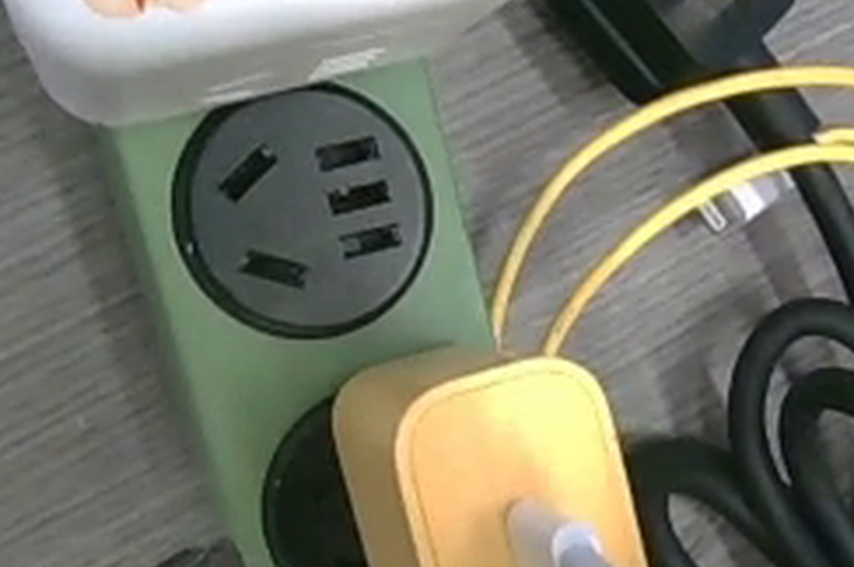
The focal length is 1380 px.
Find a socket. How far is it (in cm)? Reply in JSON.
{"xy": [306, 194], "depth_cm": 19.2}
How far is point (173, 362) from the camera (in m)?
0.196
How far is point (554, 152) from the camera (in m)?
0.238
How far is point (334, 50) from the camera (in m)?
0.155
